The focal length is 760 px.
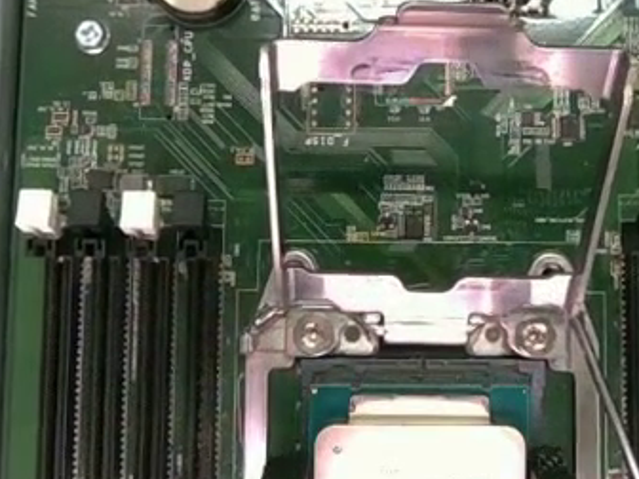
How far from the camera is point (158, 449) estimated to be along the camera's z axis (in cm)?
16.6

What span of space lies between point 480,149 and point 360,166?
1.05 inches

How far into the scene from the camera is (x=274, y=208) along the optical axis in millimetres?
163

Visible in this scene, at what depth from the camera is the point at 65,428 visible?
168 millimetres

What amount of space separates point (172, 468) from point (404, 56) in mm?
101

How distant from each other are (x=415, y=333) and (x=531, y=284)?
0.028 meters

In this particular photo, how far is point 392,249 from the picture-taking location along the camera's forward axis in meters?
0.165

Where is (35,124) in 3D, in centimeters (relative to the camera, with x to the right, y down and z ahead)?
(-6.3, -2.6, 17.1)

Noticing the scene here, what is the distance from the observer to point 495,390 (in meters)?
0.158

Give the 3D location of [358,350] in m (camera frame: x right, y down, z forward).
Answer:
(0.008, 0.023, 0.160)

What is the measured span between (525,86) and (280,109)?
0.180 feet

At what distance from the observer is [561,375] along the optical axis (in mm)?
160

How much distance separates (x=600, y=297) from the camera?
0.162 meters

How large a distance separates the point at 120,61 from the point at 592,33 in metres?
0.106

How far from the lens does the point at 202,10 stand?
6.40 inches

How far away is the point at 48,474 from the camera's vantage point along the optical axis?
168 mm

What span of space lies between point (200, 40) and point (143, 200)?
0.137 feet

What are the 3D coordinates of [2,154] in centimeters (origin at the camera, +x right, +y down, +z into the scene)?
(-6.9, -1.9, 16.8)
